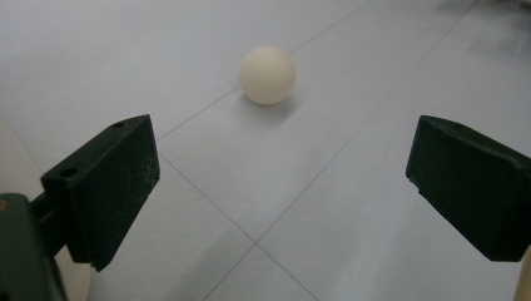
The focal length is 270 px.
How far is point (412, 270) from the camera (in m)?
0.131
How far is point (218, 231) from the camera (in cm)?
13.6
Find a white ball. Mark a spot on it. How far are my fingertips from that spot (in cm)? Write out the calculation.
Where the fingertips would meet: at (277, 138), depth ≈ 10.8 cm
White ball: at (268, 73), depth ≈ 17.5 cm
Ahead = object depth − fingertip depth = 17.5 − 10.8 = 6.7 cm
Right of the fingertips ≈ -0.2 cm
Down from the fingertips ≈ -4.5 cm
Total distance = √(ahead² + right² + down²) = √(6.7² + (-0.2)² + (-4.5)²) = 8.1 cm
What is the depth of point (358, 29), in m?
0.277
